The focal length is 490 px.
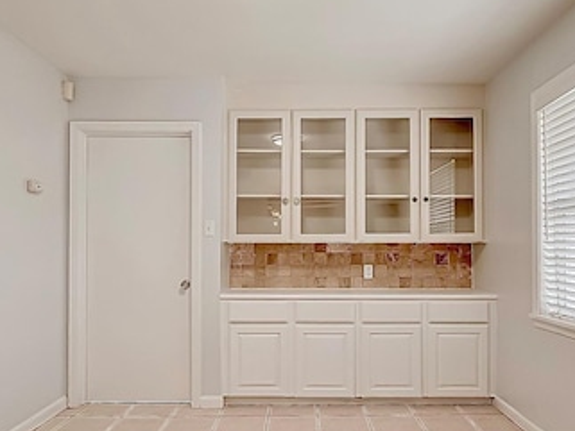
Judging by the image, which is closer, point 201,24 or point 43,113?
point 201,24

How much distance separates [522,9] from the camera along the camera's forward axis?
264 cm

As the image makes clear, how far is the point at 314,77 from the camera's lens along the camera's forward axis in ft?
12.4

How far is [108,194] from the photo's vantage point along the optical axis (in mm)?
3729

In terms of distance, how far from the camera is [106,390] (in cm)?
364

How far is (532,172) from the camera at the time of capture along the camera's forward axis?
3004mm

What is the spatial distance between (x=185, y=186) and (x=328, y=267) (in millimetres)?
1346

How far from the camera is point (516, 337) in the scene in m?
3.21

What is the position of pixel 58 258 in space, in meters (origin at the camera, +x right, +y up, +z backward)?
(-1.63, -0.32, -3.54)

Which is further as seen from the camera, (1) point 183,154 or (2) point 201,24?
(1) point 183,154

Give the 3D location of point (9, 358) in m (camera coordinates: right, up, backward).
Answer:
(-1.65, -0.86, -2.92)

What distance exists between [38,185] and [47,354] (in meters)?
1.15

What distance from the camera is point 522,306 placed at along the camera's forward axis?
10.4ft

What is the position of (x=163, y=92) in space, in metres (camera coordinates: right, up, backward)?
(-0.91, 0.91, -3.74)

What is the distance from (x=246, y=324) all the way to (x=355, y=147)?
5.29 feet

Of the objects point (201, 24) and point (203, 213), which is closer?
point (201, 24)

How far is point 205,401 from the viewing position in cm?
355

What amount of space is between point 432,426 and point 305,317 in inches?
44.7

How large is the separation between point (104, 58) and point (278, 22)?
4.23 feet

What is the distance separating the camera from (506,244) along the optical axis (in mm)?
3436

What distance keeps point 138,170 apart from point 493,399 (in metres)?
3.16
